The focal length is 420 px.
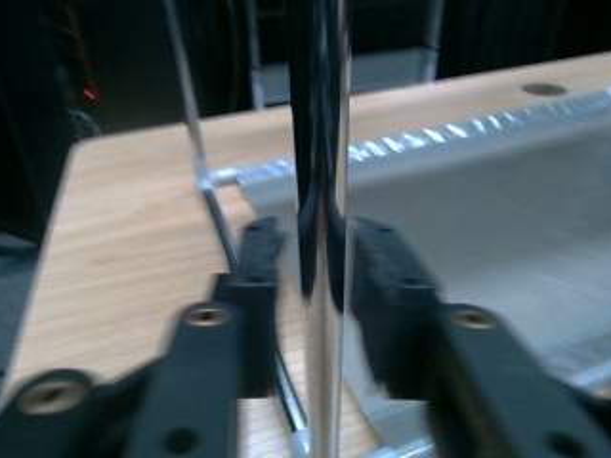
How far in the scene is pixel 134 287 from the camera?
0.255 meters

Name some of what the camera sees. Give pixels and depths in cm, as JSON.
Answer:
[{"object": "chrome leg", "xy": [319, 191], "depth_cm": 7.1}]

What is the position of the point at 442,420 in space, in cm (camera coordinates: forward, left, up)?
(7.2, -2.3, -3.3)

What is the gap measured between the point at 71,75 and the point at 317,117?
191.6 cm

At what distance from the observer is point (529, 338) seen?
0.218 metres

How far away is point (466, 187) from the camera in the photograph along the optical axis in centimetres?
34.0

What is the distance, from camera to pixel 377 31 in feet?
5.782

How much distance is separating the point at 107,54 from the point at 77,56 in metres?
0.123

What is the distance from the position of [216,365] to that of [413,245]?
0.778ft

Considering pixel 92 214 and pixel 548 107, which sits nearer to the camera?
pixel 92 214

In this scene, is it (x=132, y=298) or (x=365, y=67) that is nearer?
(x=132, y=298)

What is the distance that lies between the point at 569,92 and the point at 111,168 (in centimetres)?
52.7

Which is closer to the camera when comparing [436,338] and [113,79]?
[436,338]

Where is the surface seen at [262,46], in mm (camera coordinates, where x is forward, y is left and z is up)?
(1668, 176, 738)

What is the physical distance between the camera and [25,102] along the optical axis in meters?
1.110

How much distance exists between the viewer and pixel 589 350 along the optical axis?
21.2 cm

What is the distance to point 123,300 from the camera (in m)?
0.246

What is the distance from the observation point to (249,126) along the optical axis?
0.466 metres
